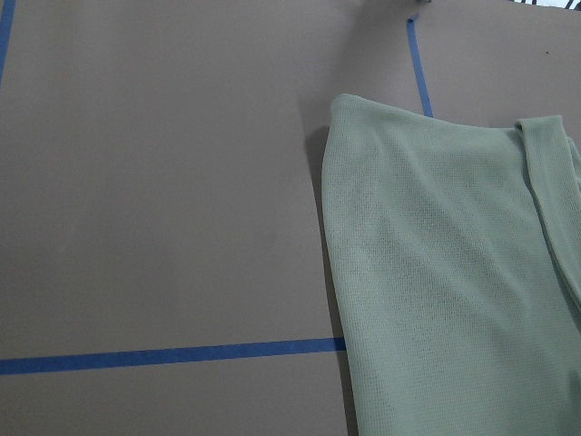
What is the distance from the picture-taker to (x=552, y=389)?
13.98 inches

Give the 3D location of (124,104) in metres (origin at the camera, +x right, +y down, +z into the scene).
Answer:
(-0.142, -0.099, 0.361)

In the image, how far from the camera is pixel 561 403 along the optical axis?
0.352m

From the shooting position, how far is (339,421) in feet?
1.019

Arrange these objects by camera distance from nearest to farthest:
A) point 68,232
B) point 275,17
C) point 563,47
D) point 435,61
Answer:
point 68,232
point 275,17
point 435,61
point 563,47

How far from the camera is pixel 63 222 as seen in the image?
31.6 cm

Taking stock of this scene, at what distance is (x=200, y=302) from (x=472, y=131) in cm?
32.2

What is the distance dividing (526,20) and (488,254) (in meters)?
0.337

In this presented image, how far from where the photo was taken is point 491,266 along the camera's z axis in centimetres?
38.4

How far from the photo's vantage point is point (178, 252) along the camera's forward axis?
1.072ft

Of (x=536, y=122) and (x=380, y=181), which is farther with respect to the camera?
(x=536, y=122)

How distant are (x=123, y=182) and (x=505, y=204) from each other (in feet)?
1.157

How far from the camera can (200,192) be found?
1.143ft

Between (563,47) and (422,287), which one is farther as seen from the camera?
(563,47)

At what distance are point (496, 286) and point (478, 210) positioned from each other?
74 mm

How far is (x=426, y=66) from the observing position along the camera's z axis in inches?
18.08

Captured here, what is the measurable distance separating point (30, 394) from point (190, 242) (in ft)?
0.473

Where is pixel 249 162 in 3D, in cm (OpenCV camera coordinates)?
(-3.6, -5.1, 36.9)

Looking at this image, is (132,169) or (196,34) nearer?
(132,169)

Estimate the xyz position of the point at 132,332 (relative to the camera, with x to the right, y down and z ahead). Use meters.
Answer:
(-0.113, 0.080, 0.300)

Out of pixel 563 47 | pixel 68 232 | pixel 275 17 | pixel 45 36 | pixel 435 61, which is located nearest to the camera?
pixel 68 232

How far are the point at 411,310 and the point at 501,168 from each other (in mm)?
187

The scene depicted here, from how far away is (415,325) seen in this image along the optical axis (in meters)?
0.347
